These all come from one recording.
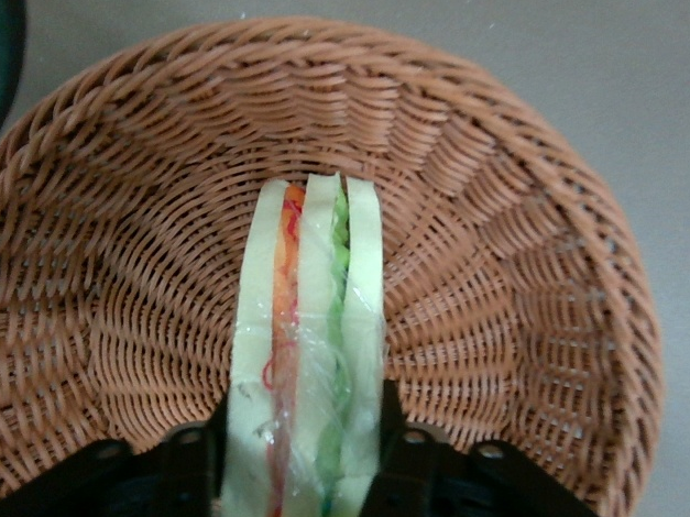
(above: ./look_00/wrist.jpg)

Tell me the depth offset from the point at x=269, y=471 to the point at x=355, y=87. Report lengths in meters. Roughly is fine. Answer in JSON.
{"result_m": 0.03}
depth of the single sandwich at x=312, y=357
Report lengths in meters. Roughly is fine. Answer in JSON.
{"result_m": 0.14}
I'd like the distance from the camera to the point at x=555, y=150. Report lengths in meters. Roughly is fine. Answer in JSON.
{"result_m": 0.15}
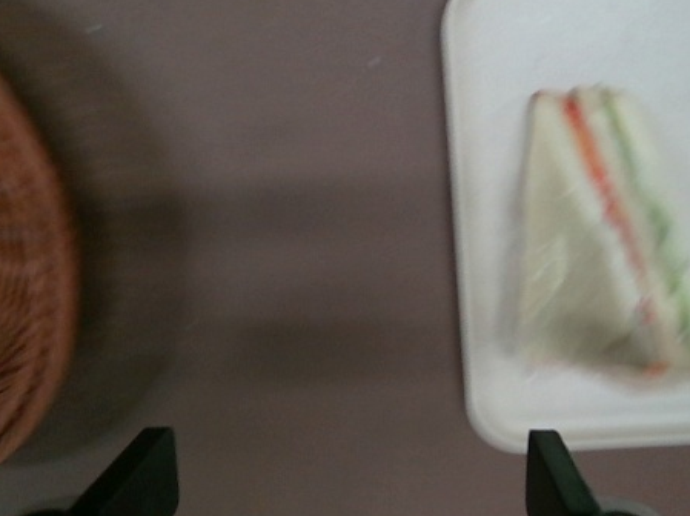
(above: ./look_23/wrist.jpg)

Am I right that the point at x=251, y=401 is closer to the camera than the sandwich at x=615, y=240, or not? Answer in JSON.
{"result": false}
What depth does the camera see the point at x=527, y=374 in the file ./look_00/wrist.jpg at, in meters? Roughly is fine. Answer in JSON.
{"result_m": 0.20}
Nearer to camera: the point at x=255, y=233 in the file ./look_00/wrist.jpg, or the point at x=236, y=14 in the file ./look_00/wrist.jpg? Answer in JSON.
{"result": "point at x=255, y=233 in the file ./look_00/wrist.jpg"}
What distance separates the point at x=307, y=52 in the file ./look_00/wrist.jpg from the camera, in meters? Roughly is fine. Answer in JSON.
{"result_m": 0.14}
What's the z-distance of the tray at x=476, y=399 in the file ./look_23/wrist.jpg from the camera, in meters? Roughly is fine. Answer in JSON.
{"result_m": 0.34}
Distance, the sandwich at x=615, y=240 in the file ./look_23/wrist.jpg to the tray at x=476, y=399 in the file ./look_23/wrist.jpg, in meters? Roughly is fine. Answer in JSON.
{"result_m": 0.12}
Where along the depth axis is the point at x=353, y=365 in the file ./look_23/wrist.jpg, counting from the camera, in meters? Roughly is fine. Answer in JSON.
{"result_m": 0.35}
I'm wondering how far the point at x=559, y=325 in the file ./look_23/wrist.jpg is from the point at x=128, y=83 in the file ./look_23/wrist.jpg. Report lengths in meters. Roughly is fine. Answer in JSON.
{"result_m": 0.27}
